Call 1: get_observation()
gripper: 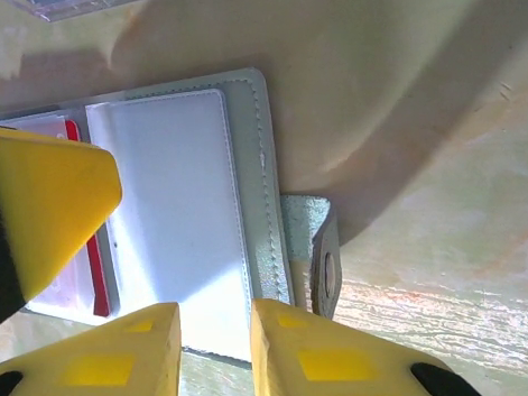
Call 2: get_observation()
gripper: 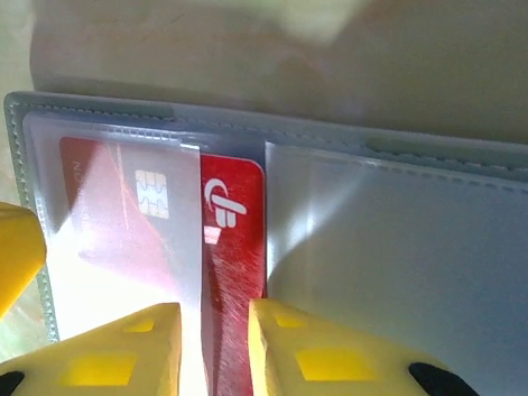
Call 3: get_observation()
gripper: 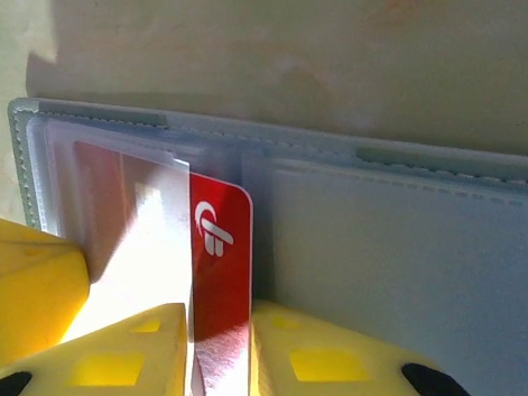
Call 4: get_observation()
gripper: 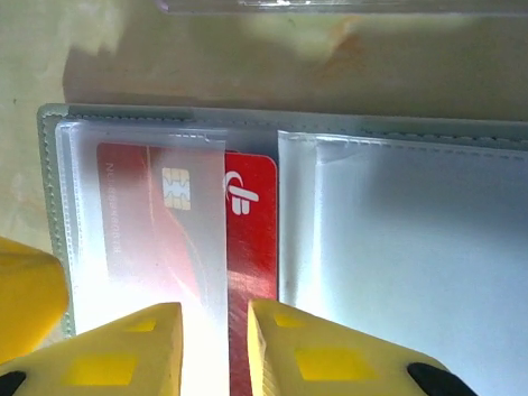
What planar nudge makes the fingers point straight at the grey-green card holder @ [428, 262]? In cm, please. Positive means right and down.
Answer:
4.4, -1.3
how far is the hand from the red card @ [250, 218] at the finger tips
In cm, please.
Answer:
2.5
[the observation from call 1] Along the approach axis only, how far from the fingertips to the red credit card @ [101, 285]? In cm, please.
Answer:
7.5
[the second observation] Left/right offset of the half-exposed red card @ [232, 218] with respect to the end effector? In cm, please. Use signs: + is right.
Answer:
0.4
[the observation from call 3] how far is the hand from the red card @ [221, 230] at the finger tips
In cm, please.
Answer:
2.5
